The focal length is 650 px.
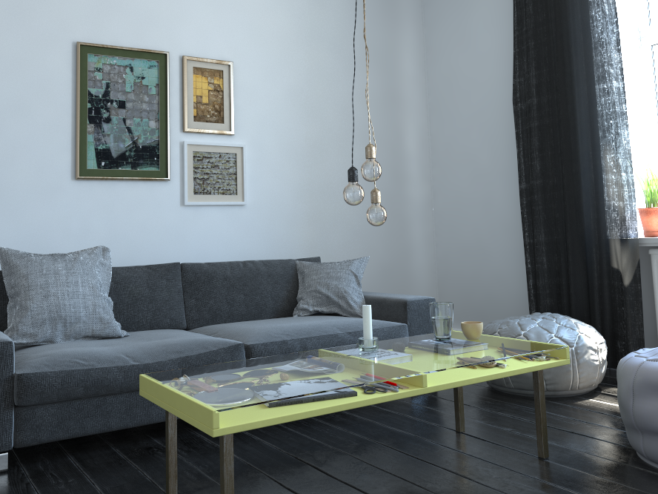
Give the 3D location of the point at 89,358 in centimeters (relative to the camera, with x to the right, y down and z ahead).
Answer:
(-98, 45, 273)

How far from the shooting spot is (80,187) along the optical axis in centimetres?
375

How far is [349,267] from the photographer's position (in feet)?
12.9

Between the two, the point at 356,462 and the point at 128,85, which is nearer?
the point at 356,462

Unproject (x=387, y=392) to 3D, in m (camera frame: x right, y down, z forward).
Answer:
(0.18, 0.43, 2.02)

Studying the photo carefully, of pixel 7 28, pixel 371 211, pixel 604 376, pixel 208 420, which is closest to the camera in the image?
pixel 208 420

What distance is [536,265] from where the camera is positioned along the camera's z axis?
420cm

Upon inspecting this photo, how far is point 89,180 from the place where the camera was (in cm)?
378

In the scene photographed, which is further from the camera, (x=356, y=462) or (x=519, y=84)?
(x=519, y=84)

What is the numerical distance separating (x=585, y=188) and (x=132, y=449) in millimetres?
2836

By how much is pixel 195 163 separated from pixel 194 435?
182 centimetres

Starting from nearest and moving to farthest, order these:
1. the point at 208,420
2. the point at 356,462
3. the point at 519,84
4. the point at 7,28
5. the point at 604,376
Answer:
the point at 208,420 → the point at 356,462 → the point at 7,28 → the point at 604,376 → the point at 519,84

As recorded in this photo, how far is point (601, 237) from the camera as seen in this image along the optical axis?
12.7ft

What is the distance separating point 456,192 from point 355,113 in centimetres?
100

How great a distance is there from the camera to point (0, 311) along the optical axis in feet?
10.4

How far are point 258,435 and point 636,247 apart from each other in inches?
91.7

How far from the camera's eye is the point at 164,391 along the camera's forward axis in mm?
1983

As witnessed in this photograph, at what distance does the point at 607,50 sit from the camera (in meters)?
3.70

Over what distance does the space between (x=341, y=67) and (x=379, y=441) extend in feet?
9.64

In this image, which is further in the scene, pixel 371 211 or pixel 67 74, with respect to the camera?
pixel 67 74

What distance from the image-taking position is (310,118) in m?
4.62

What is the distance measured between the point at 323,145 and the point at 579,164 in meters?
1.74

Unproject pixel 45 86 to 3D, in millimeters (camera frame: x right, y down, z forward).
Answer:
(-1621, -914, 3642)
